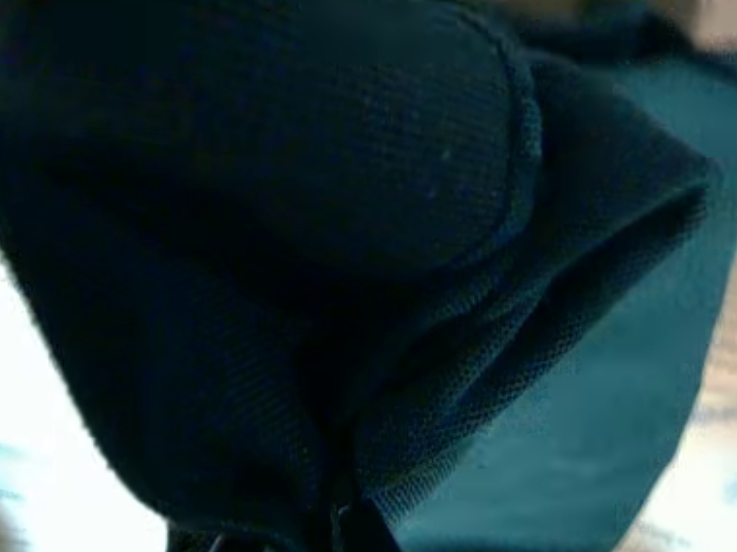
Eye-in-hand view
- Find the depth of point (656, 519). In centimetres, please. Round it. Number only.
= 31
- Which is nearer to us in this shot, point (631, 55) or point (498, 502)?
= point (631, 55)
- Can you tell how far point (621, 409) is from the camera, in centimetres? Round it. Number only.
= 27
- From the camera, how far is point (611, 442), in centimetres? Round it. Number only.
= 28
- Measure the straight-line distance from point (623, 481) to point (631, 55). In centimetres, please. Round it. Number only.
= 18
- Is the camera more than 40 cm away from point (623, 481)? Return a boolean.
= False
